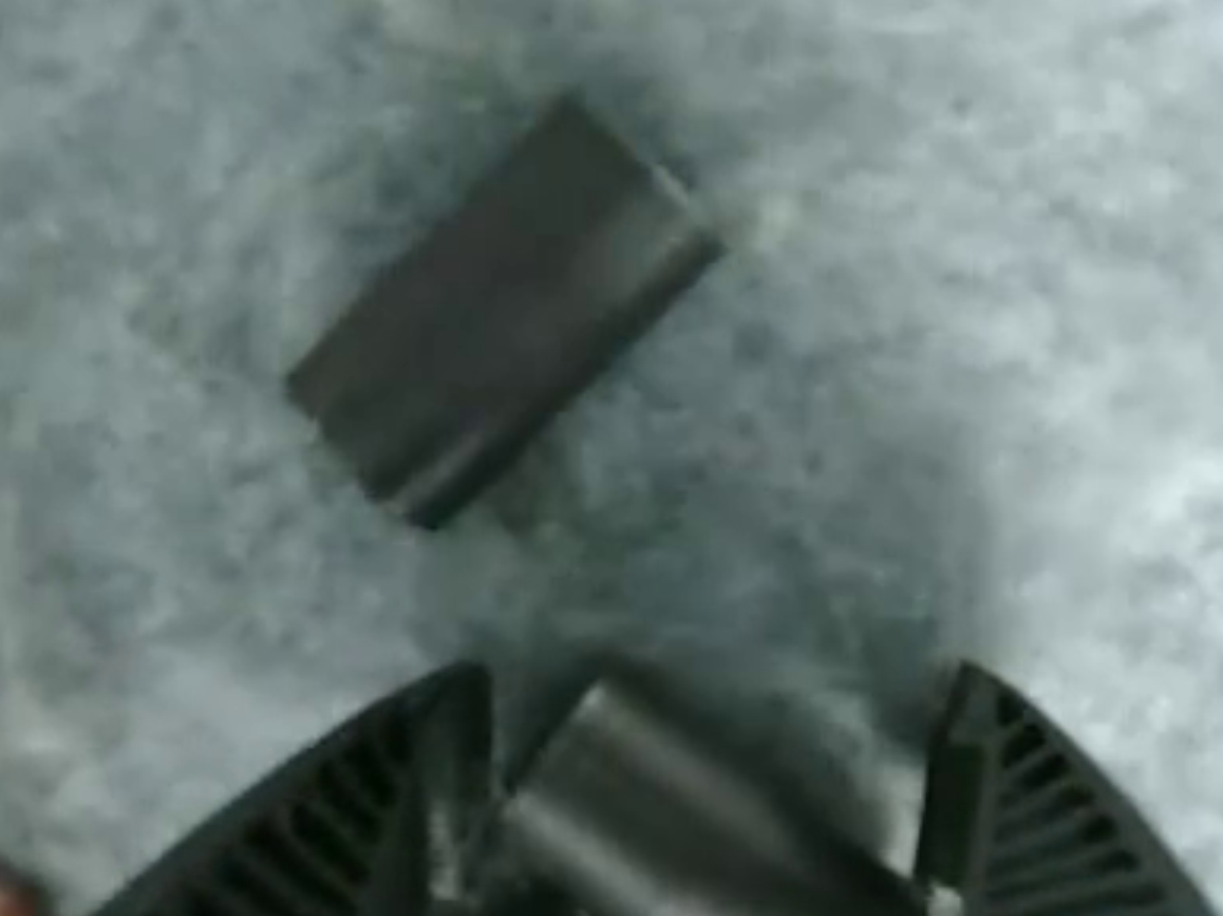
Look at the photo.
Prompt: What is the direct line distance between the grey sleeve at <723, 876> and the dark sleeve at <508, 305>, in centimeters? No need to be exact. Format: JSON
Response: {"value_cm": 5}

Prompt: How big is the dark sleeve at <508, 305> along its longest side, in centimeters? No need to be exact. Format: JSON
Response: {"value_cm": 3}

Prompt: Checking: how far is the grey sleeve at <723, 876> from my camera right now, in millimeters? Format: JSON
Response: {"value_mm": 106}

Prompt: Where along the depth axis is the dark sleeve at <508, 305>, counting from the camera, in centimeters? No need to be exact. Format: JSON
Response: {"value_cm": 11}

